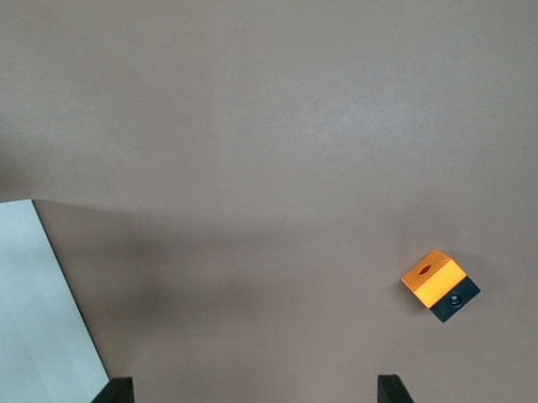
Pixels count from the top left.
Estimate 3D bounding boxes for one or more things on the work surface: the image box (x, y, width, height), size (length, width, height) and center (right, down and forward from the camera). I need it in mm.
- orange and black block: [401, 249, 79, 73], [75, 71, 75], [246, 118, 593] mm

